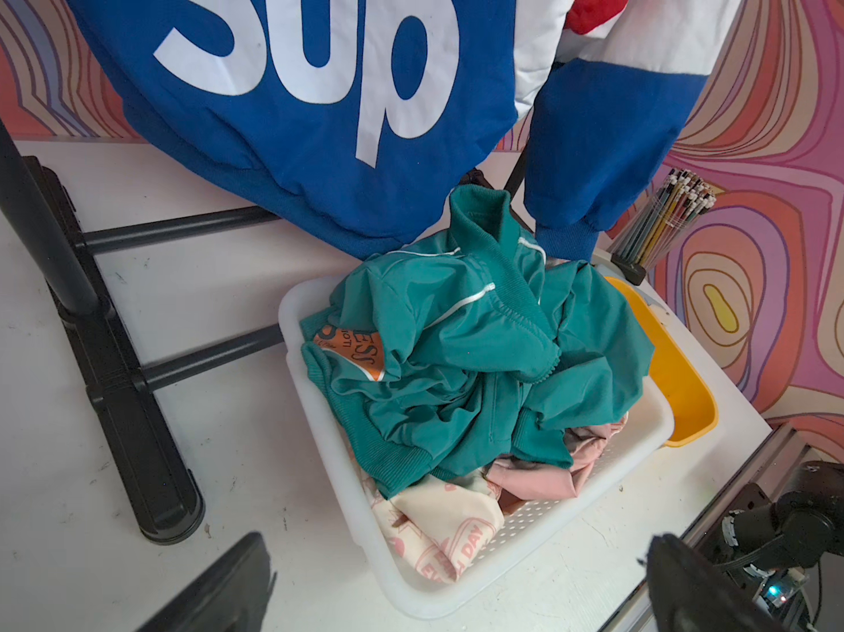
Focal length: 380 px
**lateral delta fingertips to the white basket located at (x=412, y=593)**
About 2.5 cm left.

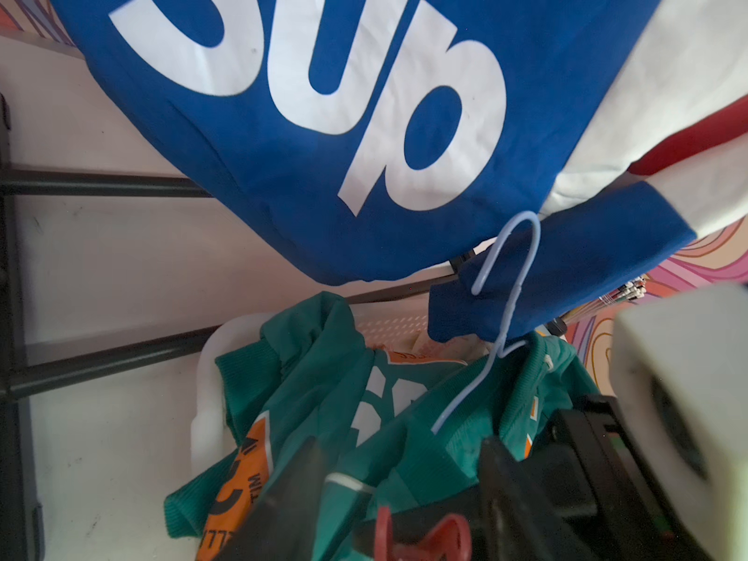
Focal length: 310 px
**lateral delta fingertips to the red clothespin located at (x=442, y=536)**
About 1.4 cm right.

